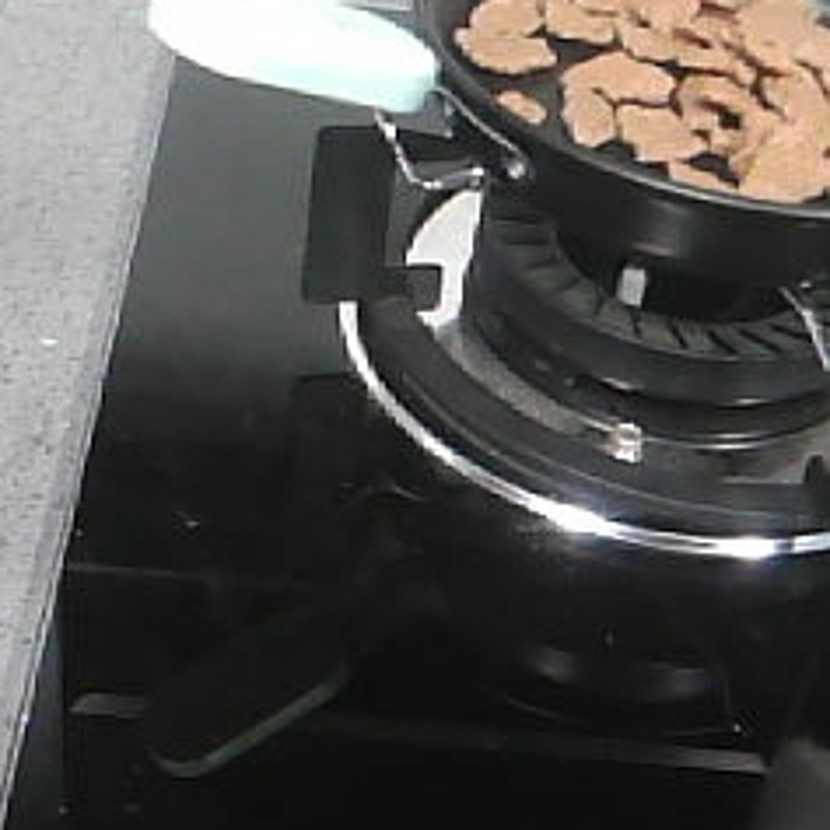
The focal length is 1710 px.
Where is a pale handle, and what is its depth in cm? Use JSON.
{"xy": [288, 36], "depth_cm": 33.2}
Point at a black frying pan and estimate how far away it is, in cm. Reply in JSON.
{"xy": [761, 134], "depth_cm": 40.8}
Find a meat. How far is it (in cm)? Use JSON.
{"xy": [726, 71], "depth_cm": 42.9}
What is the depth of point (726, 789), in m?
0.36
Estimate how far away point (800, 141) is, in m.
0.40
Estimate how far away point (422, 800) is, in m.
0.35
